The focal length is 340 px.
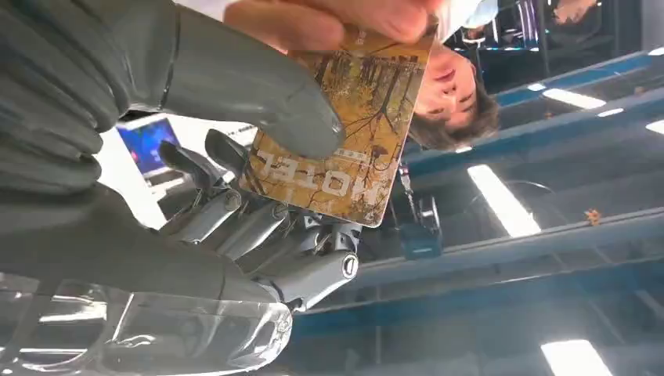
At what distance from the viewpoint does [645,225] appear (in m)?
2.11

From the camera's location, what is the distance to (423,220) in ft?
7.33

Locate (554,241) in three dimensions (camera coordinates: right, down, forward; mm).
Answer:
(1487, 344, 2252)

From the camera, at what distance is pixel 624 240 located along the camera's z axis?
216.9 cm

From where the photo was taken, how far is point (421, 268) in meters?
2.48

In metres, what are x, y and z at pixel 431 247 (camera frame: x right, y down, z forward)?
(0.652, 0.379, 2.229)

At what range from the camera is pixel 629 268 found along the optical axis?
6.274 feet

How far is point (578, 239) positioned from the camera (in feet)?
7.28

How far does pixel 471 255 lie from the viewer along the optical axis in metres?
2.38

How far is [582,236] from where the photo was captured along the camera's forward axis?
7.223 feet

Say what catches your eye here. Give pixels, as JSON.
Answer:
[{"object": "yellow-brown hotel card", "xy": [352, 133]}]

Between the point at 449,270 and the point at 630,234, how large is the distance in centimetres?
114.7
